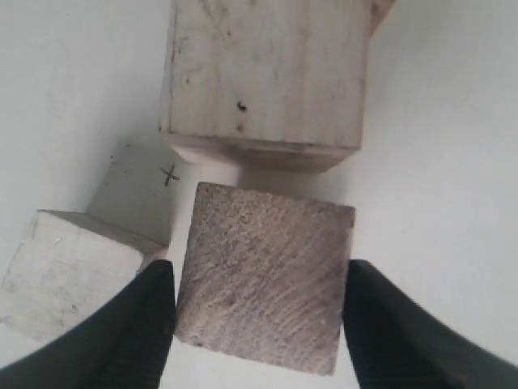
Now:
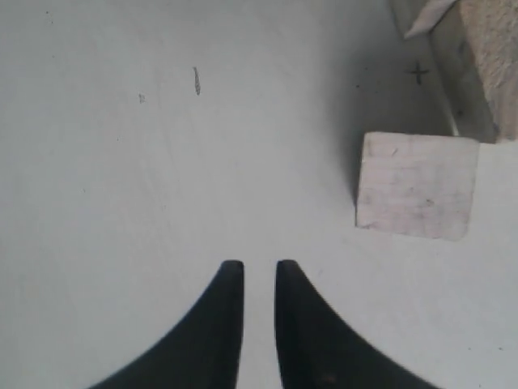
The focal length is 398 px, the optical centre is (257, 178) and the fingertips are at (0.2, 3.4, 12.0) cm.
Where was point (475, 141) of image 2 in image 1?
[141, 255]
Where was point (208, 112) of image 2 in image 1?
out of view
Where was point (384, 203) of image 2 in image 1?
[27, 296]
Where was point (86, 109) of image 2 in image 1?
out of view
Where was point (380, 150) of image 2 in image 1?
[44, 234]
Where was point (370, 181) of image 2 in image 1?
[21, 266]
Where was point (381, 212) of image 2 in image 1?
[21, 306]
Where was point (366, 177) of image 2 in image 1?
[19, 260]
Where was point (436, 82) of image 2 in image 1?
[180, 192]
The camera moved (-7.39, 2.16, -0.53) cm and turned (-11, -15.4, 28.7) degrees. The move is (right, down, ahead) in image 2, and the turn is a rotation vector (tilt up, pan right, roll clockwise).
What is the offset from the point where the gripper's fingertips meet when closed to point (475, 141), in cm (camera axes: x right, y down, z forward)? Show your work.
Same point in image 1: (141, 255)
Lens distortion: small
Without the rotation = (141, 255) rotated by (11, 15.4, -28.7) degrees = (278, 197)
Disparity in x = 278 - 475 = -197 px
Pixels from centre = 278 - 257 = 21 px
Depth = (focal length × move right - pixels from centre × move ahead) / disparity = (398 × (-7.39) - 21 × (-0.53)) / (-197) = (-2941.22 - (-11.13)) / (-197) = -2930.09 / (-197) = 14.9 cm
Right of the camera = (x - centre x) × depth / focal length = (475 - 257) × 14.9 / 398 = 8.2 cm
Down from the camera = (y - centre y) × depth / focal length = (141 - 178) × 14.9 / 398 = -1.4 cm
Offset = (right, down, depth) - fingertips = (8.2, -1.4, 14.9) - (0.2, 3.4, 12.0) = (8.0, -4.8, 2.9) cm
Between the fingers? no
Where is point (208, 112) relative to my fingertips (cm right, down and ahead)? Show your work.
Same point in image 1: out of view, so can't triangulate
Depth ≈ 20.9 cm
Right of the camera = (x - centre x) × depth / focal length = (208 - 257) × 20.9 / 398 = -2.6 cm
Down from the camera = (y - centre y) × depth / focal length = (112 - 178) × 20.9 / 398 = -3.5 cm
Offset = (right, down, depth) - fingertips = (-2.6, -3.5, 20.9) - (0.2, 3.4, 12.0) = (-2.8, -6.9, 8.9) cm
Between the fingers? no
